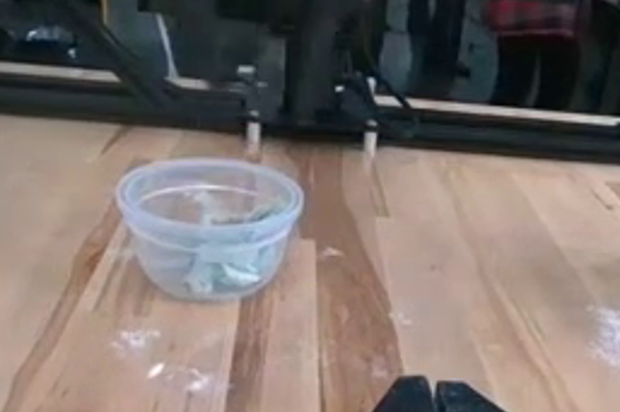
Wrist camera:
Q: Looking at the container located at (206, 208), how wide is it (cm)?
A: Just about 8.8 cm.
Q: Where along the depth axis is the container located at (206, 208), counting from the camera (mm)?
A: 503 mm from the camera.
